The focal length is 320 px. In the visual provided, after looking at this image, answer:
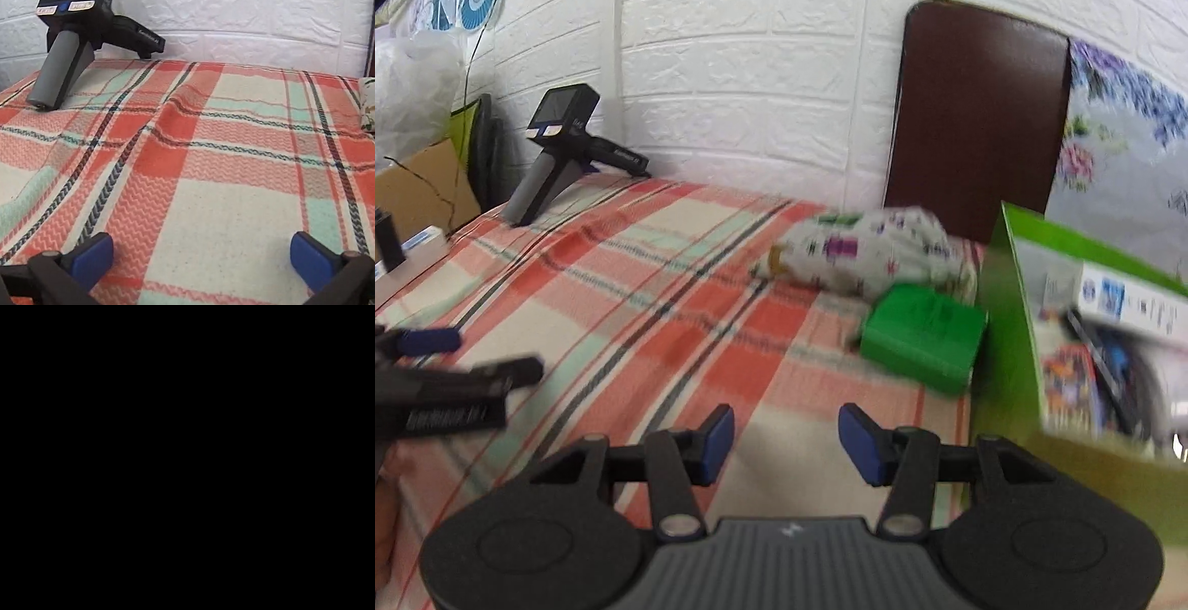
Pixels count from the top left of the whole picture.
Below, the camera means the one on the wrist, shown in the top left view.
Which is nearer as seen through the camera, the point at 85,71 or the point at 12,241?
the point at 12,241

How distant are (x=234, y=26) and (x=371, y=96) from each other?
0.22 metres

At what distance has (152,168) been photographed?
0.20 m

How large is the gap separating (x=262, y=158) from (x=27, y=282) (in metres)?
0.17

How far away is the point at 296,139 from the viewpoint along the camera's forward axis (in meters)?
0.23

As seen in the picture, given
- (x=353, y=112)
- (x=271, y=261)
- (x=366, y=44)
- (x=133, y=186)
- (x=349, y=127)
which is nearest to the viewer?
(x=271, y=261)

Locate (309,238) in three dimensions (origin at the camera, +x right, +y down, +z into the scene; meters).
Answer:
(0.052, 0.036, 0.123)

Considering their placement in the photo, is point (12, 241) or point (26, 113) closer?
point (12, 241)

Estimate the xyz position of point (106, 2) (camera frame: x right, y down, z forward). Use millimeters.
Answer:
(-88, -162, 305)

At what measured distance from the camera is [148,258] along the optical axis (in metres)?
0.14

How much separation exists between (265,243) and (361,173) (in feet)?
0.32

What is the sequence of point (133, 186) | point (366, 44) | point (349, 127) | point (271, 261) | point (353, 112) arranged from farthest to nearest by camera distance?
point (366, 44), point (353, 112), point (349, 127), point (133, 186), point (271, 261)

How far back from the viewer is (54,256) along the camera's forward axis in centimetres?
9.6

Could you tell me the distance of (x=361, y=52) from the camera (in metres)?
0.38

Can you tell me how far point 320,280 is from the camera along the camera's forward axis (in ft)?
0.34

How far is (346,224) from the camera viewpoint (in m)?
0.15

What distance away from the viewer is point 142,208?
6.73 inches

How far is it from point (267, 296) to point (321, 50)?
36.9 cm

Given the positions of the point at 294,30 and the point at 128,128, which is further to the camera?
the point at 294,30

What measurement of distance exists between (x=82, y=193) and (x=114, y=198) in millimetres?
21

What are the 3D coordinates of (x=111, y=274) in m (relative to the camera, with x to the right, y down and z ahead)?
(-0.035, 0.055, 0.133)

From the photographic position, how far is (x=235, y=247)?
147 millimetres

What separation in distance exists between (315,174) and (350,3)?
29.6 centimetres
